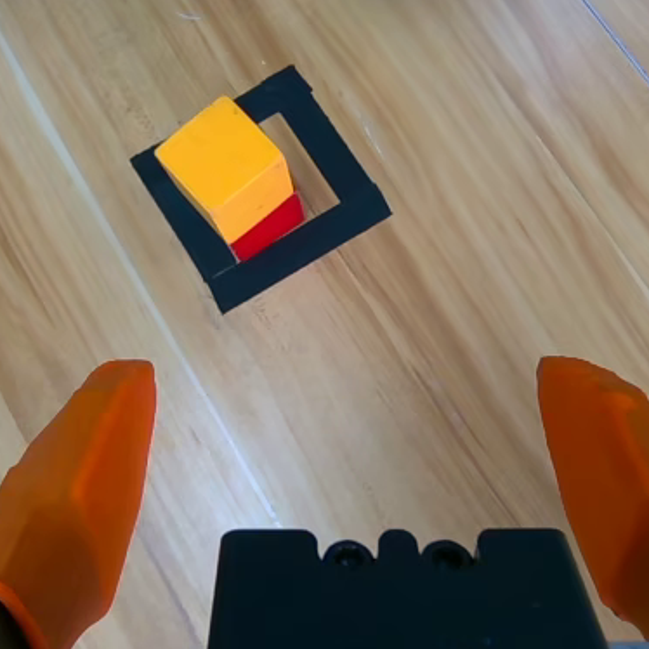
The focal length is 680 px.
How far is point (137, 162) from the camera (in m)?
0.37
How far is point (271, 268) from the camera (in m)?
0.35
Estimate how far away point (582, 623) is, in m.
0.07
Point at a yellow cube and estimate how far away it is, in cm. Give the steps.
Position in the image: (222, 160)
Edges: (190, 120), (266, 215)
Apparent size = √((266 - 190)² + (215 - 120)²) = 122 px
Real size ≈ 5.2 cm
Distance from the camera = focal length × real size / apparent size = 680 × 5.2 / 122 = 29.0 cm
